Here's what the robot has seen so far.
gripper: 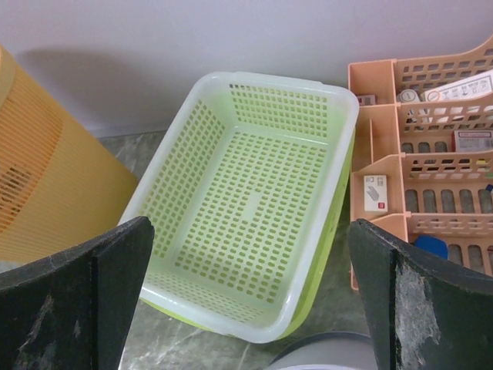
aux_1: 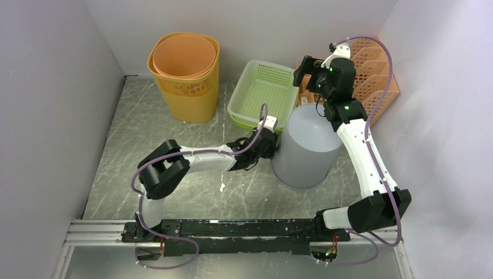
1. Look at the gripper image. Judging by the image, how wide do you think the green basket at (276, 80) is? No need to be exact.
about 11 inches
